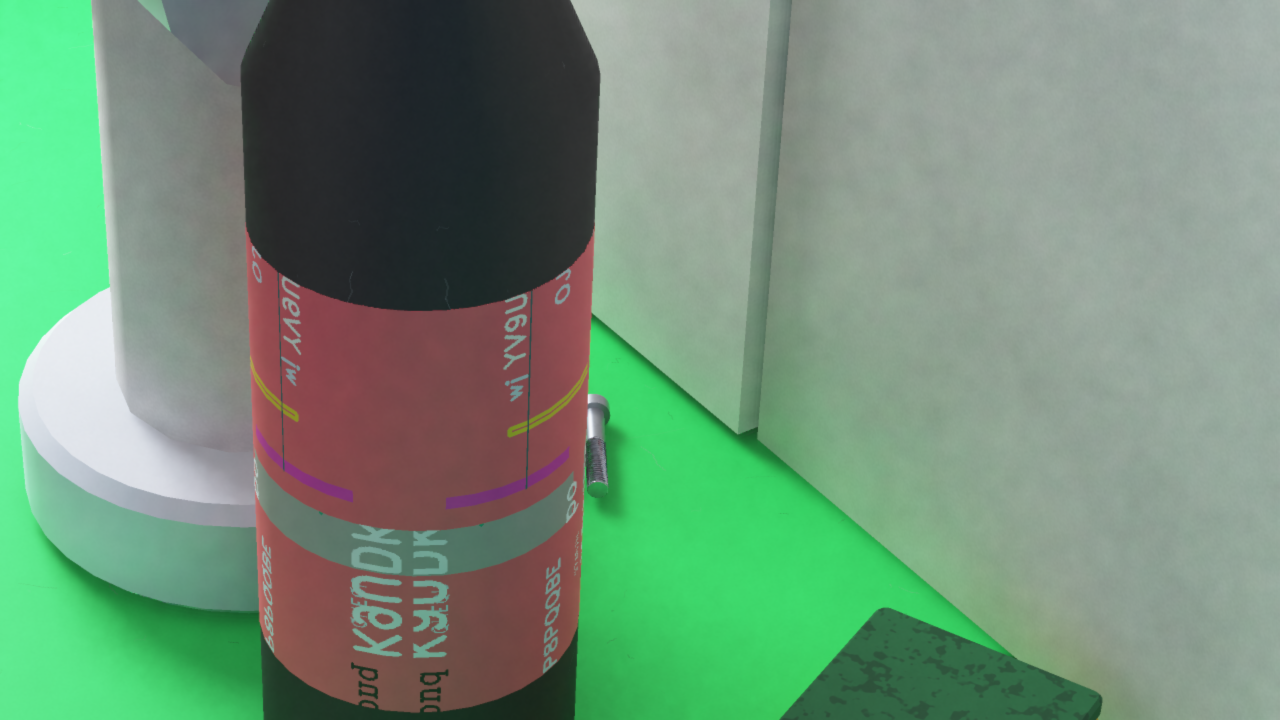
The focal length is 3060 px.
The segment joining the spot at x=662, y=195 and the bolt at x=597, y=446 has a length of 7.2 cm.
In this image, the depth of the bolt at x=597, y=446 is roughly 84.2 cm.
As far as I can tell, the spot at x=662, y=195 is 84.9 cm from the camera.
